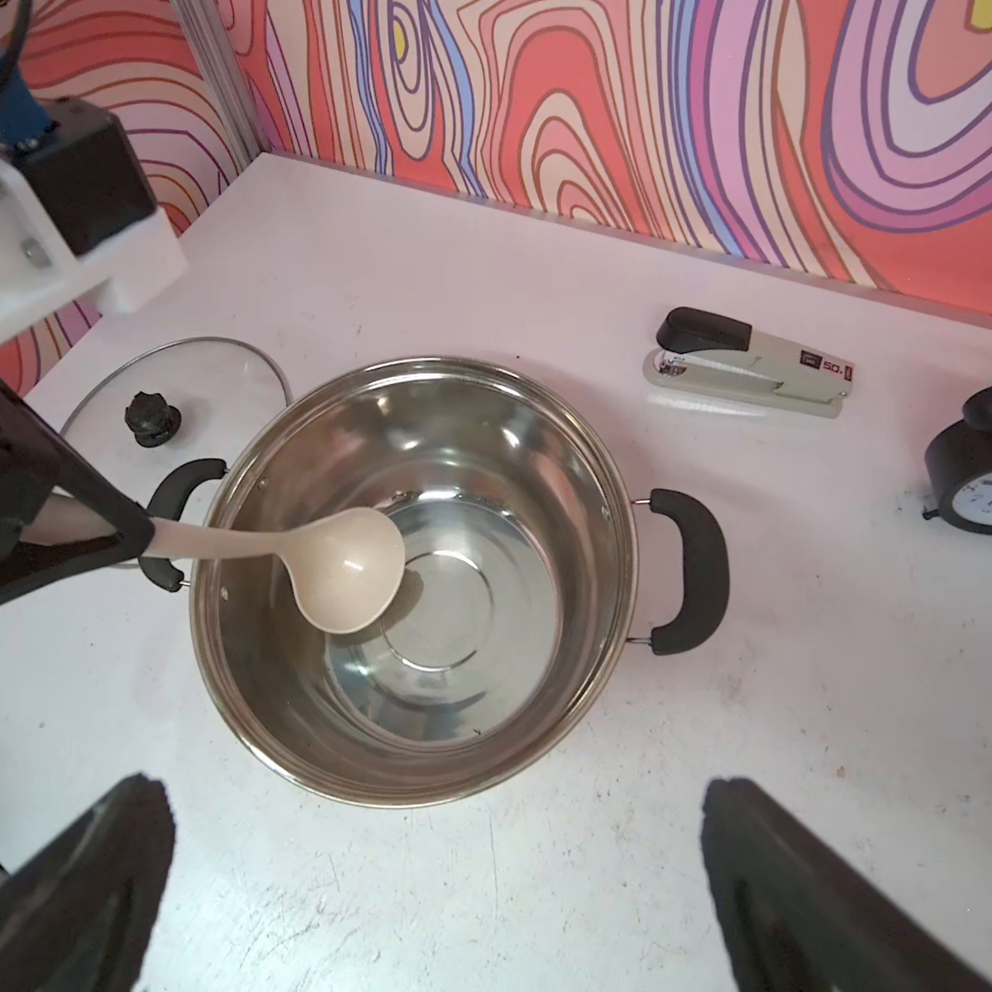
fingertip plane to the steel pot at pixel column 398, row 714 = 22.5 cm
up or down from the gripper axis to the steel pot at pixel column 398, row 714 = Down
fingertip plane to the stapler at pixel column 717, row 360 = 38.6 cm
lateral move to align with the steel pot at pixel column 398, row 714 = 3.6 cm to the left
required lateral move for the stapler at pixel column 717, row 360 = Right
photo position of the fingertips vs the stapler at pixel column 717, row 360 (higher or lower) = Lower
